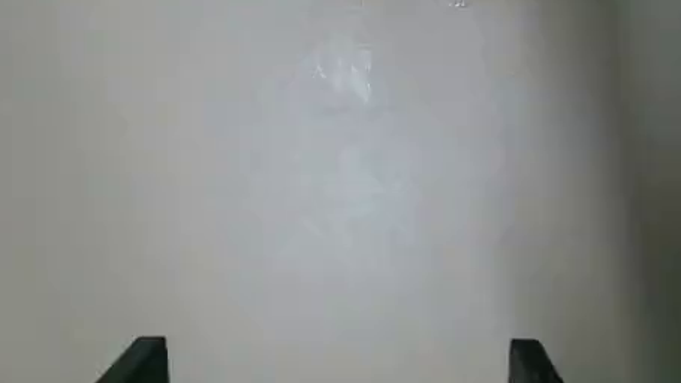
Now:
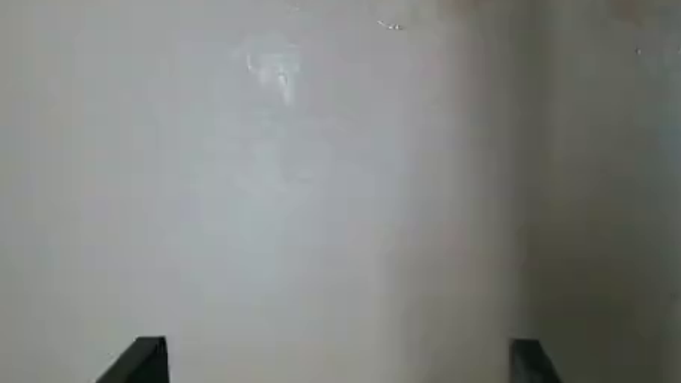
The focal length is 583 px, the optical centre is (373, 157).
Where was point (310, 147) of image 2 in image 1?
[393, 142]
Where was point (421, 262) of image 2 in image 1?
[526, 240]
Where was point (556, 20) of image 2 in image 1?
out of view
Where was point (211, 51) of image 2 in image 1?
[281, 65]
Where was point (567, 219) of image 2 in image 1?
[677, 171]
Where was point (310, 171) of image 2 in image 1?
[397, 165]
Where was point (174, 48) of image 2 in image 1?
[245, 69]
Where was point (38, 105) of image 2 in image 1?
[131, 147]
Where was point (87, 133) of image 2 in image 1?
[179, 166]
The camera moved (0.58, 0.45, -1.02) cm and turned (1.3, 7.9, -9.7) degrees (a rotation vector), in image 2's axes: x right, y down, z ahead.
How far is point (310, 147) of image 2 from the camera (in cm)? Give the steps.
Same point in image 1: (393, 142)
Lens distortion: small
Corrected for the turn = (393, 142) rotated by (-1.3, -7.9, 9.7) degrees = (314, 152)
Parallax in y = 152 - 147 = 5 px, too small to triangulate
Depth ≈ 59.8 cm
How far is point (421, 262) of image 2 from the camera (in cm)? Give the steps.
Same point in image 1: (526, 240)
Lens distortion: small
Corrected for the turn = (526, 240) rotated by (-1.3, -7.9, 9.7) degrees = (427, 269)
Parallax in y = 269 - 262 = 7 px, too small to triangulate
Depth ≈ 62.8 cm
